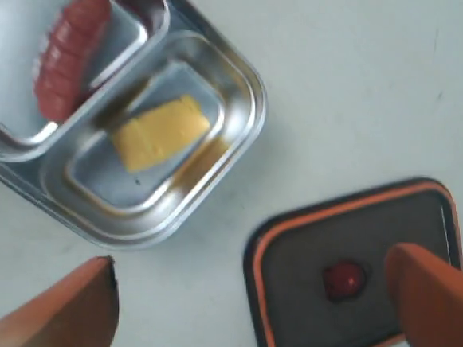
(1) In a NumPy image array indexed as img[row, col] with row 0 at the top, is the row index of the cheese smaller than that of the sausage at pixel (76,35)?
Solution: no
(2) Suppose the cheese is slid to the right in the camera's view while the gripper stays still. Relative to the gripper, is the cheese moving away from it or toward it?
Solution: toward it
(3) If the camera pans steadily, which direction, right or left, keeps the sausage in view the longest?
Solution: left
(4) Would pulling the cheese to the right bring it closer to the centre of the photo?
Solution: yes
